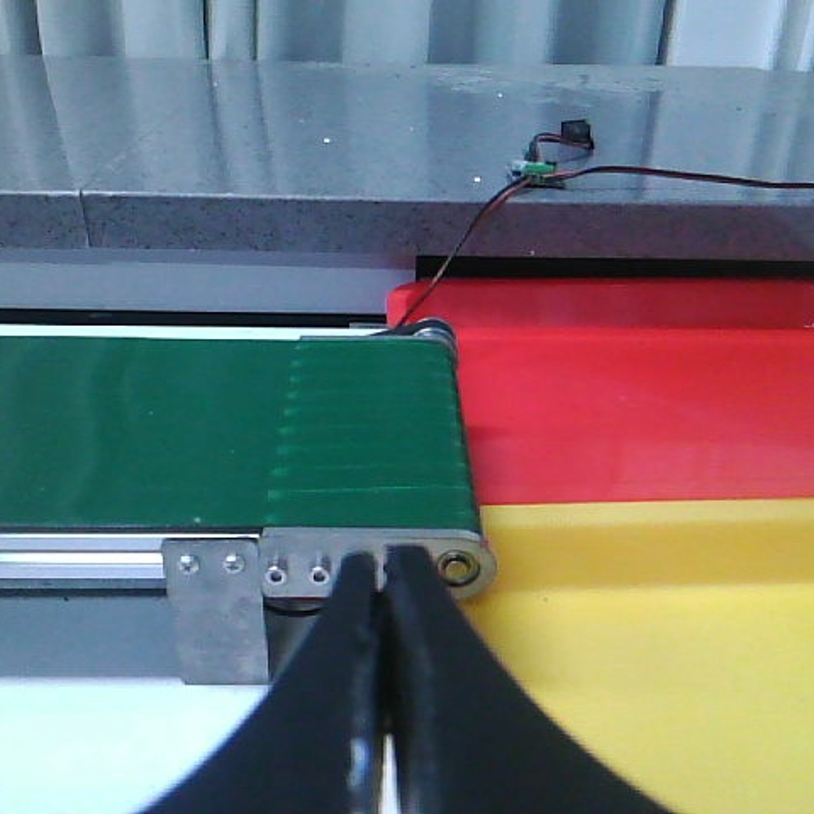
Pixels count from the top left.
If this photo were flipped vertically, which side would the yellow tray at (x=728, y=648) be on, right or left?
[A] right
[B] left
[A] right

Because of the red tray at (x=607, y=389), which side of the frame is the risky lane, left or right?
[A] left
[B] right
[B] right

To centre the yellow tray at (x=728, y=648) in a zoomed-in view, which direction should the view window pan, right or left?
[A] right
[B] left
[A] right

